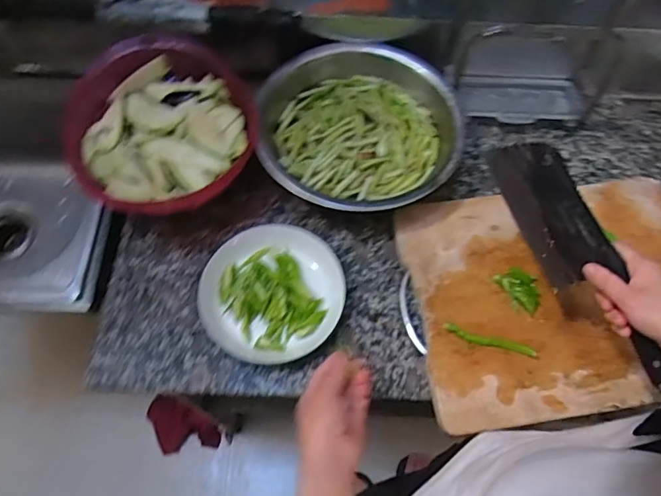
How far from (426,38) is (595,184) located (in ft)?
1.044

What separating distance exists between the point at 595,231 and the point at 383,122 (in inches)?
12.90

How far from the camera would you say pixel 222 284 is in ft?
1.948

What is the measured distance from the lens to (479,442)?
0.450 meters

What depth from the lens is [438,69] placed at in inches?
28.51

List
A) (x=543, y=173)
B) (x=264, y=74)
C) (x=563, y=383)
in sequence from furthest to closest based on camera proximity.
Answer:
(x=264, y=74)
(x=563, y=383)
(x=543, y=173)

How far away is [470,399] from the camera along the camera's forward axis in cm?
54.2

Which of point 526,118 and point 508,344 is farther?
point 526,118

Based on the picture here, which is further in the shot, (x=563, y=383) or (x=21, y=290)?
(x=21, y=290)

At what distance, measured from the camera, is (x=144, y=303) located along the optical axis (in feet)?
1.964

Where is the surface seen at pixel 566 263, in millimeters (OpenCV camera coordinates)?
(244, 16, 496)

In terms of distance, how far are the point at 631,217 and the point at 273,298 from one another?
492 mm

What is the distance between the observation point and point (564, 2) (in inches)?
27.42

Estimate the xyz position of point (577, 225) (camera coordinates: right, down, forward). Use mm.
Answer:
(245, -23, 476)

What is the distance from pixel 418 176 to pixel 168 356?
383mm

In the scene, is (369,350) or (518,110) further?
(518,110)

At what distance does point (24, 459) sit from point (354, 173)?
1.136 metres

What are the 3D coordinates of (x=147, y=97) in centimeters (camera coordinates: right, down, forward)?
(-24.7, -20.4, 66.4)

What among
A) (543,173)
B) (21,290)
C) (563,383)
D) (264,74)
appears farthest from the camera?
(264,74)

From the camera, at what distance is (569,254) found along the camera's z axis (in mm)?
491

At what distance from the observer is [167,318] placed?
59.2cm

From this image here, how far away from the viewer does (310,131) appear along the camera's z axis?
670mm

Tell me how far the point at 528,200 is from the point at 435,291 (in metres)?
0.160
